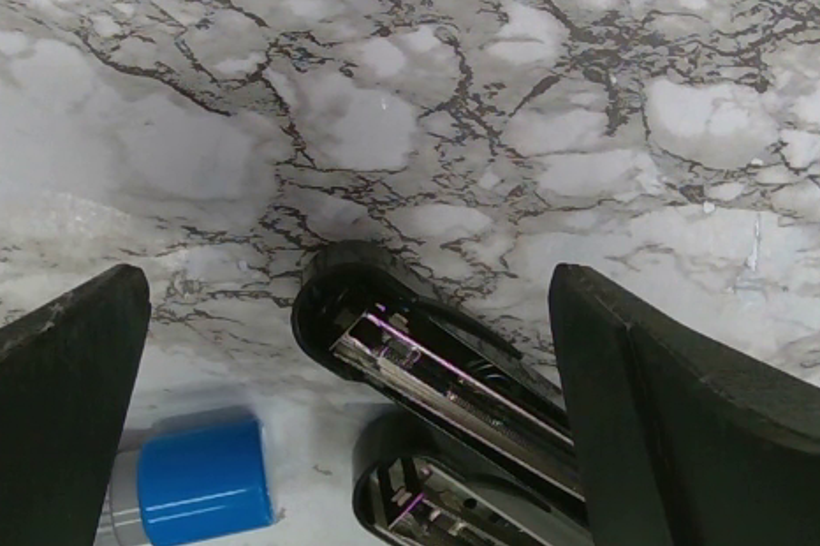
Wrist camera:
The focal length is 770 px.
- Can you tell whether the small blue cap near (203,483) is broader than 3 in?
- no
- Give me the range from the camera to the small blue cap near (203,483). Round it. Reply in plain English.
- Relative to the camera, the small blue cap near (203,483) sits at a depth of 0.19 m.
